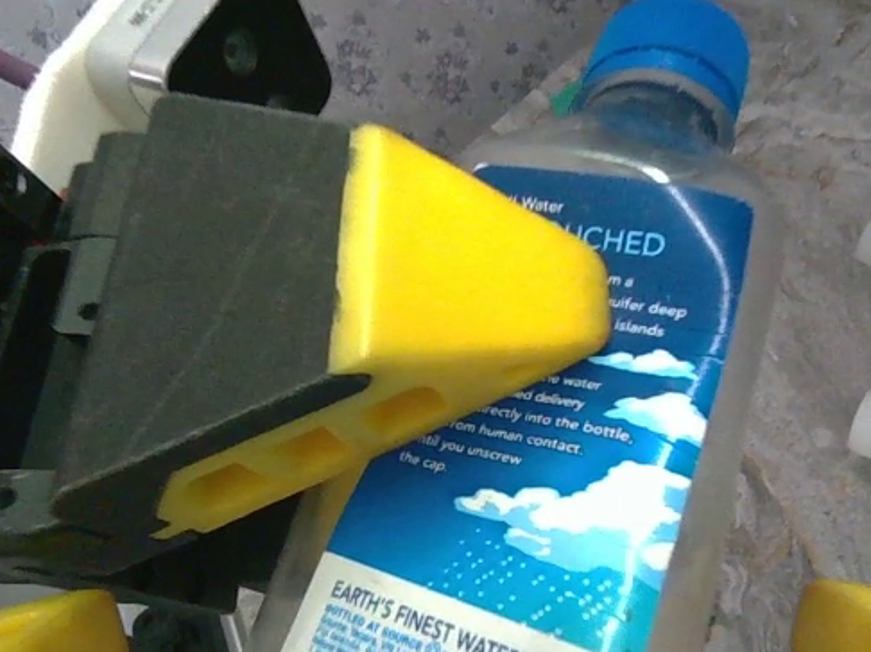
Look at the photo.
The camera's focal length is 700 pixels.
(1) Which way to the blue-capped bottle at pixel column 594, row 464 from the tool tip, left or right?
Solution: right
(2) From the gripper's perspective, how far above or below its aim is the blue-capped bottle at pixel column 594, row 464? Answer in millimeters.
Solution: up: 23 mm
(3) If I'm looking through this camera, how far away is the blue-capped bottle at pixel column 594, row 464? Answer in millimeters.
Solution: 86 mm
